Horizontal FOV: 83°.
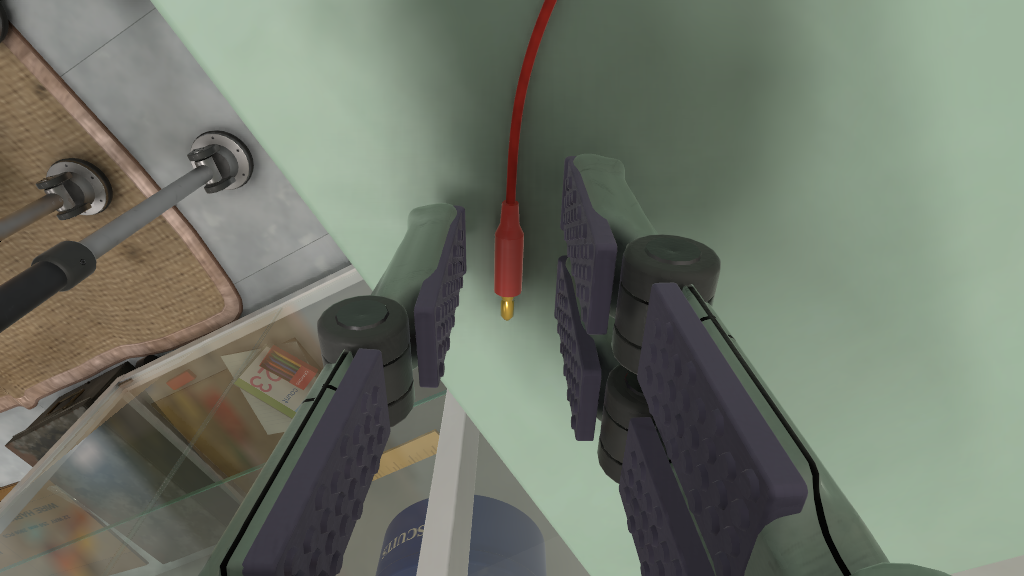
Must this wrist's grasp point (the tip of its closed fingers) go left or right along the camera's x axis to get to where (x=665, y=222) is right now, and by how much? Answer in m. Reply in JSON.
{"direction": "right", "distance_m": 0.043}

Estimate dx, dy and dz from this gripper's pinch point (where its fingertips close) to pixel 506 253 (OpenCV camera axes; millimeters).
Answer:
(-1, -6, 27)

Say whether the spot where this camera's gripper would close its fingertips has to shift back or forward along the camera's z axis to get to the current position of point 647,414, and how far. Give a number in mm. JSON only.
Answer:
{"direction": "back", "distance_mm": 33}

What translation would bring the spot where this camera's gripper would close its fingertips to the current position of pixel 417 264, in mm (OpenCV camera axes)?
(-18, -1, -18)

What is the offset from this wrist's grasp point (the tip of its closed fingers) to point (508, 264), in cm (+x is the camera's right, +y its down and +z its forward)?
(-0.1, -0.3, 2.8)

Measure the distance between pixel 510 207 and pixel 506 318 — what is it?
0.04 meters

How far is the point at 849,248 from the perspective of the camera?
0.16 meters

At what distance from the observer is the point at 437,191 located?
0.515 feet

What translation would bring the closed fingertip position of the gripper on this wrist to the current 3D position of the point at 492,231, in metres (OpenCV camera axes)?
(-0.005, -0.013, 0.032)

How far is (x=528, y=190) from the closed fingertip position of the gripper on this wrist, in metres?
0.04

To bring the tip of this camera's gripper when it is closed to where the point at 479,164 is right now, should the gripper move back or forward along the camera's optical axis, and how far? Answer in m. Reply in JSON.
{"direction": "forward", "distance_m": 0.023}

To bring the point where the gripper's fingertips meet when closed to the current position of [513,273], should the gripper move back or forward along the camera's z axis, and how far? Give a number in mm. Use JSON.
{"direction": "forward", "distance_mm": 30}

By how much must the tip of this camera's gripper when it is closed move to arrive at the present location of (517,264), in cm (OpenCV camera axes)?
(0.2, -0.3, 2.9)

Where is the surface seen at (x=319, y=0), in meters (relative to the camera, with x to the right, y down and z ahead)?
(-0.045, -0.067, 0.134)

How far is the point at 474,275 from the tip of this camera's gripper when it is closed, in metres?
0.04

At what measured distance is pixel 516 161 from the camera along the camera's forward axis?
0.489 feet

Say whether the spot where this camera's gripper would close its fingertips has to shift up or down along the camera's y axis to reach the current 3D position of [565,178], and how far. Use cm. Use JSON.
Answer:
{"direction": "up", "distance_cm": 2.2}

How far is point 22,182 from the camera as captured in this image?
97.8 cm
